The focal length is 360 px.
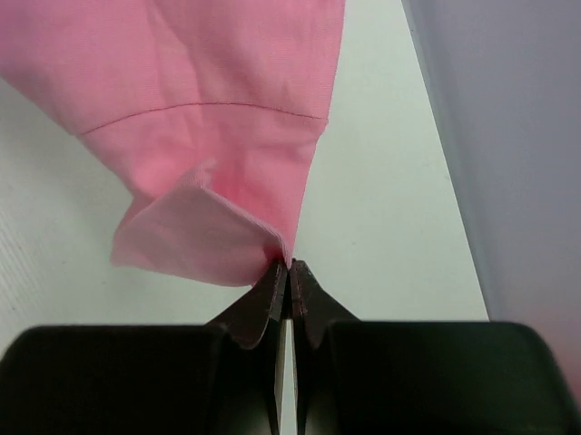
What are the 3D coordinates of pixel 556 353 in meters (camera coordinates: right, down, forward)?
(0.443, 0.228, 0.583)

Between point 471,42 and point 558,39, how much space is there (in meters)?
0.106

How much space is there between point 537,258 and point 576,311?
0.298ft

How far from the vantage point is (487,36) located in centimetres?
46.8

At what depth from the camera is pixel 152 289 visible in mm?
366

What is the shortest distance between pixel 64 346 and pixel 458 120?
616 mm

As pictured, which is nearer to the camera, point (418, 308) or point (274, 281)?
point (274, 281)

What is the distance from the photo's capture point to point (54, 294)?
32.7 centimetres

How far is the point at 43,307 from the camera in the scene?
1.058ft

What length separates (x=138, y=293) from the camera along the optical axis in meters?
0.360

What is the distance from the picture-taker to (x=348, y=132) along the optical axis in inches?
18.70

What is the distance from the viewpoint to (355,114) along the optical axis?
1.574 feet

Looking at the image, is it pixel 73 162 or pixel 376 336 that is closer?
pixel 376 336

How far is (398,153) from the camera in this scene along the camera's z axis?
0.518 m

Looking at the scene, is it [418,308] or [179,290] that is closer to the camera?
[179,290]

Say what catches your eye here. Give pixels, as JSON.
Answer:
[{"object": "pink cloth", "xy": [209, 100]}]

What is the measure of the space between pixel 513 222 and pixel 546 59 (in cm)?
23.7

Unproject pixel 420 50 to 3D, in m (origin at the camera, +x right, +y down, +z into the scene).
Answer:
(0.201, -0.251, 0.536)
